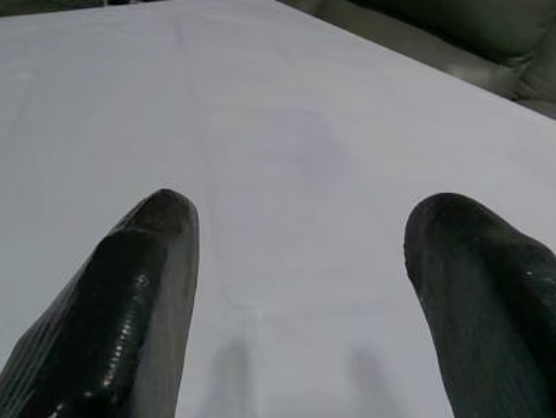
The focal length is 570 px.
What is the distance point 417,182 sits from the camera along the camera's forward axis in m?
0.385

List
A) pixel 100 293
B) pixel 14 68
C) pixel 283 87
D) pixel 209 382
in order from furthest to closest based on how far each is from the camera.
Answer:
pixel 283 87
pixel 14 68
pixel 209 382
pixel 100 293

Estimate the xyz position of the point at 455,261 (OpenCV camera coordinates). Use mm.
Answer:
(26, 8, 86)

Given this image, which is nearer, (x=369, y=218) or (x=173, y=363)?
(x=173, y=363)

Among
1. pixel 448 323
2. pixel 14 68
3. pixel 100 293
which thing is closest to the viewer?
pixel 100 293

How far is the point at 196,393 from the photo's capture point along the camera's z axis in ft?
0.643

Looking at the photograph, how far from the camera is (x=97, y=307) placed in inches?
2.49

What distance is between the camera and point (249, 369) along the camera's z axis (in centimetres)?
21.2

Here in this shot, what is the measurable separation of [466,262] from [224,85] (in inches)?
14.83

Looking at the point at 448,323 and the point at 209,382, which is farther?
the point at 209,382

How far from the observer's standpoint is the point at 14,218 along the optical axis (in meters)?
0.239

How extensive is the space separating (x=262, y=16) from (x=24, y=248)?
497 mm

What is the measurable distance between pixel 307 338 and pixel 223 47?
0.351 metres

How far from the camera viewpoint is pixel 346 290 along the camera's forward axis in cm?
26.7

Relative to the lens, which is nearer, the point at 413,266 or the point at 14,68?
the point at 413,266

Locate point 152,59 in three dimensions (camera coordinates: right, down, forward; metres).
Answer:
(-0.099, -0.117, 0.441)

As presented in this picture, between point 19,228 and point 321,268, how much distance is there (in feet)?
0.450

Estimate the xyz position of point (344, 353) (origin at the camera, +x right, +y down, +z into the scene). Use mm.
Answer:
(26, 58, 232)

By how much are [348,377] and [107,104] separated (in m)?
0.228

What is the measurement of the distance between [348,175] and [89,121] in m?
0.163

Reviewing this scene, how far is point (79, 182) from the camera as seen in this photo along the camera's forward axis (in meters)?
0.273

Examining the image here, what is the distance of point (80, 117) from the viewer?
1.077 feet

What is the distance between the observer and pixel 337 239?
0.299m
